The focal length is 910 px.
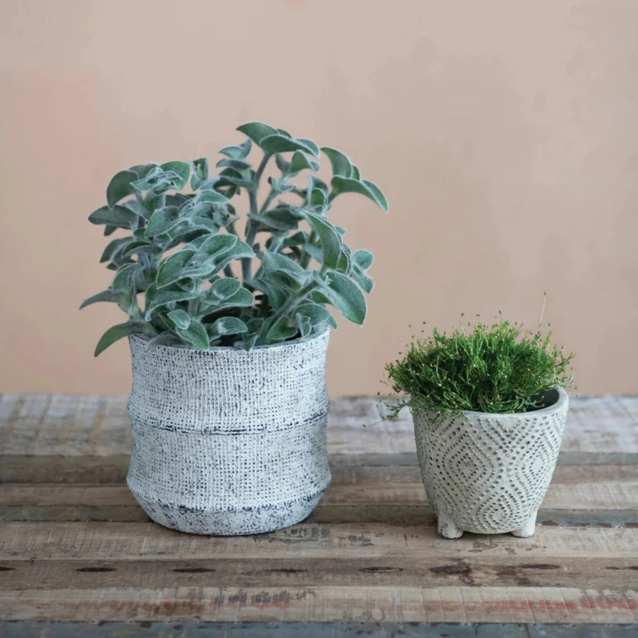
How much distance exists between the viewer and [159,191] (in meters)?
0.82

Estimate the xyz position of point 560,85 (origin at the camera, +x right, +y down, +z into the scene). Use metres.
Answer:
(0.46, -0.45, 1.75)

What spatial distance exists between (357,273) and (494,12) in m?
1.01

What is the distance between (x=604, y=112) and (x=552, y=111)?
0.34ft

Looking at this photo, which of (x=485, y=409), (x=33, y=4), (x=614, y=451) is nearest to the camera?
(x=485, y=409)

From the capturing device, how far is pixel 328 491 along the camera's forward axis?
39.0 inches

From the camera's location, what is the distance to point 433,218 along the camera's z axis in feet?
5.88

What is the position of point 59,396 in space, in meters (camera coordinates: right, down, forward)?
(-0.35, 0.10, 1.22)

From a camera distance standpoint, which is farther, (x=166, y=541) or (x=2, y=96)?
(x=2, y=96)

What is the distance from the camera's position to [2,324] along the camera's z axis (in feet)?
6.04

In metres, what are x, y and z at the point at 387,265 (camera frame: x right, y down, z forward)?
(0.14, -0.11, 1.82)

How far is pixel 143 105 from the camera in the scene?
5.58 ft

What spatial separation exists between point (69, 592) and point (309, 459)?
253 millimetres

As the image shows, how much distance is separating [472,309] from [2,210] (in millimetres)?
949

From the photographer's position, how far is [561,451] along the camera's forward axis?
1.08 metres

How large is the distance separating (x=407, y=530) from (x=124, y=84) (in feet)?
3.69

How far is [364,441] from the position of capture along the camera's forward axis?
1.12m

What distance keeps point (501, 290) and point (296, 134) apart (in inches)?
20.4

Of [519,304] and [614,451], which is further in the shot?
[519,304]

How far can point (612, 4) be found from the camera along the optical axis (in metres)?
1.72

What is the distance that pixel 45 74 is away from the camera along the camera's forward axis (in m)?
1.69

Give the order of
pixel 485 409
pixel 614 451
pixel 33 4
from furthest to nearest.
1. pixel 33 4
2. pixel 614 451
3. pixel 485 409

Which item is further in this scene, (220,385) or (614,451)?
(614,451)
